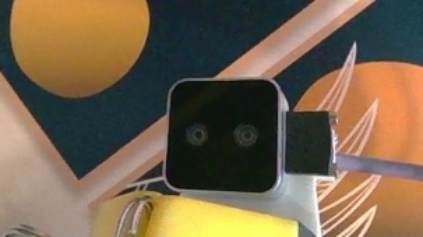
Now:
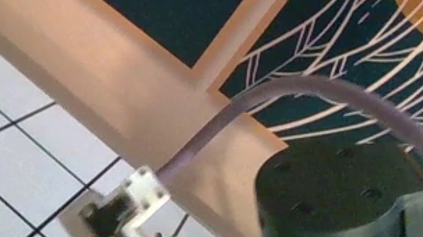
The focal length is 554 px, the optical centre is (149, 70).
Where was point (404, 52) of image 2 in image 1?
hidden
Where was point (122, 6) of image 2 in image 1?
[29, 99]
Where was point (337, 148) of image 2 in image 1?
moved
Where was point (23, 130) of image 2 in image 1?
out of view
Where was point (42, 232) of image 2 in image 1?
out of view
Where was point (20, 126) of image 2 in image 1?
out of view
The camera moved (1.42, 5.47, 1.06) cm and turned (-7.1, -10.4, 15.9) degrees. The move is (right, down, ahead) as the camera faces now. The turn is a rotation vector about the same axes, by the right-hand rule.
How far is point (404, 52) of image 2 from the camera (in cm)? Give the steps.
Match in image 1: hidden, so can't triangulate
Depth by eye ≈ 60.9 cm
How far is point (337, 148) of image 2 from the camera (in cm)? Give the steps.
Match in image 1: it moved, so can't triangulate
Depth by eye ≈ 23.5 cm
